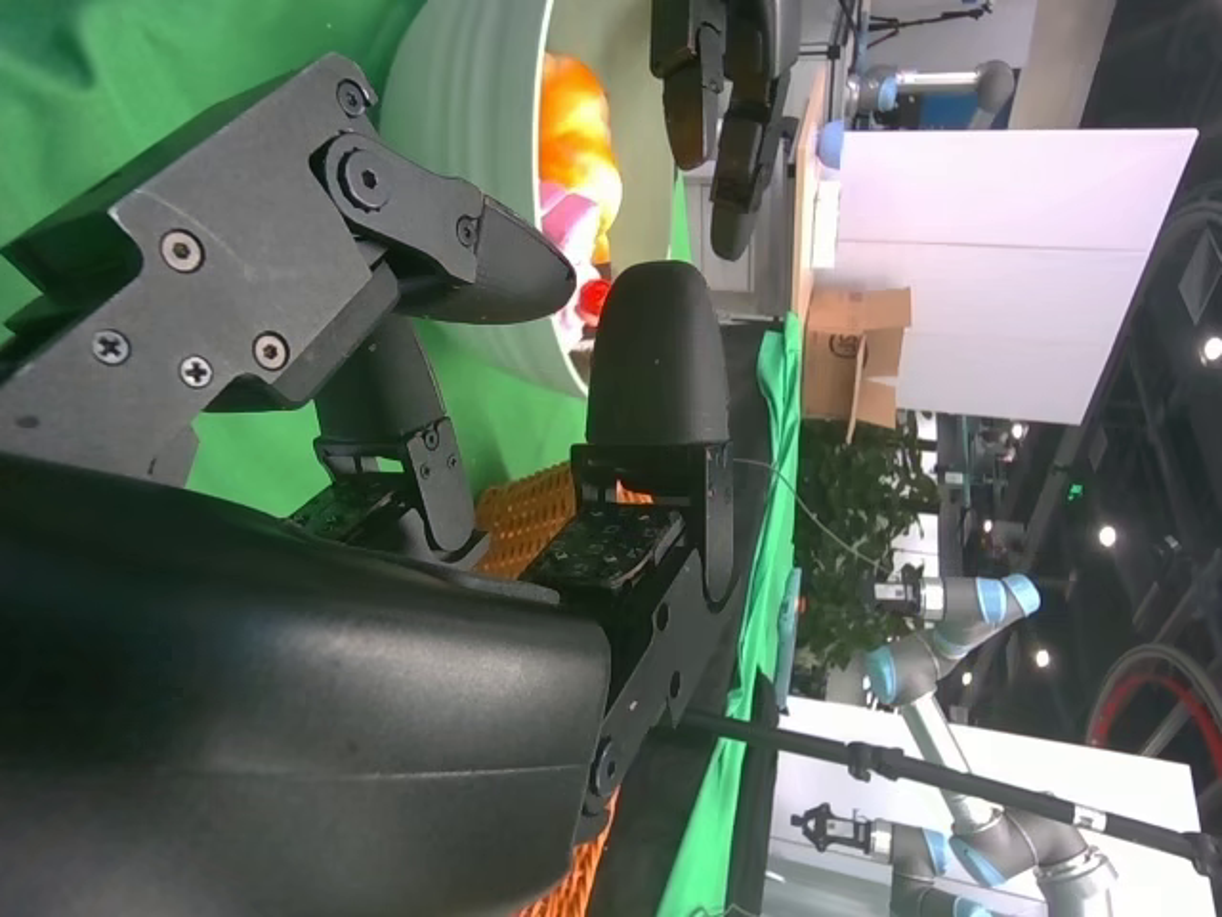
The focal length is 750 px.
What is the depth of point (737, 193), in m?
0.401
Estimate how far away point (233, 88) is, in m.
0.237
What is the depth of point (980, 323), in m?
2.736
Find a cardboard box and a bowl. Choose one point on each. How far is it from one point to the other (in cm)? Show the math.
Cardboard box: pixel (854, 329), depth ≈ 255.5 cm
Bowl: pixel (461, 100), depth ≈ 24.9 cm
Offset across the image ≈ 91.8 cm
Depth offset = 255.5 - 24.9 = 230.6 cm
Total distance = √(offset across the image² + depth offset²) = √(91.8² + 230.6²) = 248.2 cm
